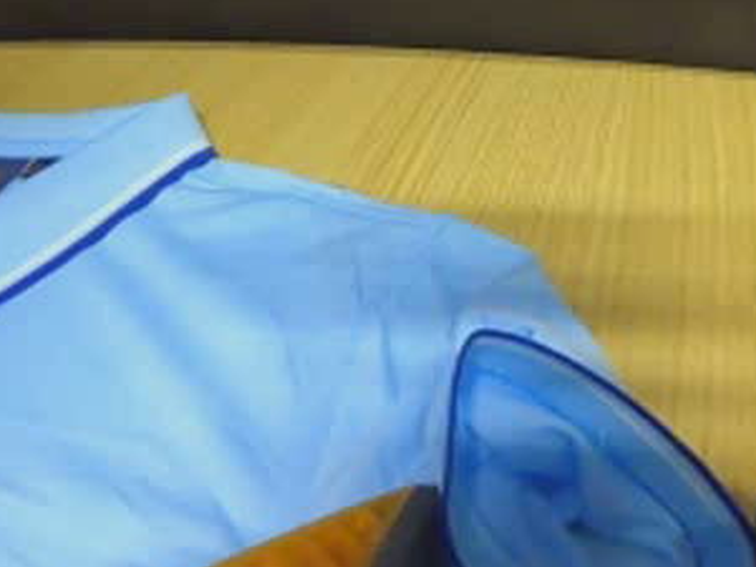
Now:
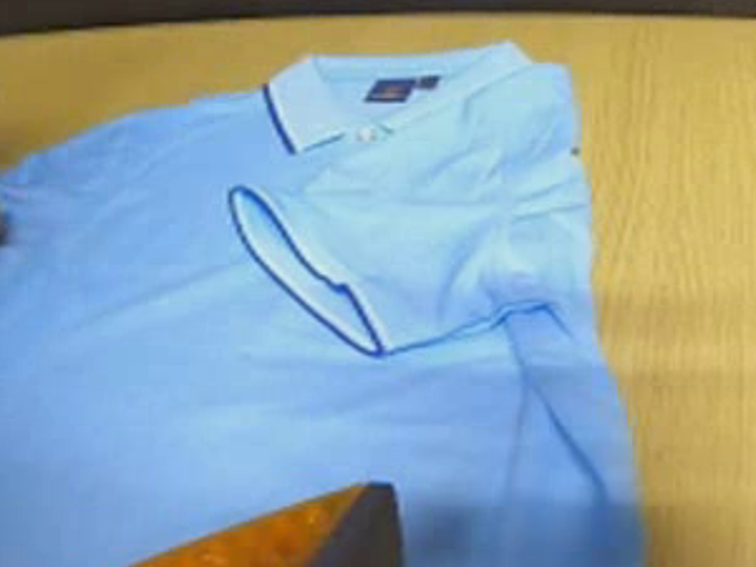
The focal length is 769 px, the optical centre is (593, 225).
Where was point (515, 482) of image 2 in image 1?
out of view
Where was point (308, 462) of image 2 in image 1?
out of view
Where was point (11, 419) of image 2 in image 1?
out of view
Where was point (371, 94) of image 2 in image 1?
out of view
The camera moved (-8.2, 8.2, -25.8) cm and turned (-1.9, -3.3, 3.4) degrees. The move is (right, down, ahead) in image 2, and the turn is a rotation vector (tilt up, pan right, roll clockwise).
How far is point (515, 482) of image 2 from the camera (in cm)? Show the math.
Match in image 1: out of view, so can't triangulate
Depth ≈ 27.3 cm
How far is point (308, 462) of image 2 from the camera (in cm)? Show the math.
Match in image 1: out of view, so can't triangulate
Depth ≈ 27.9 cm
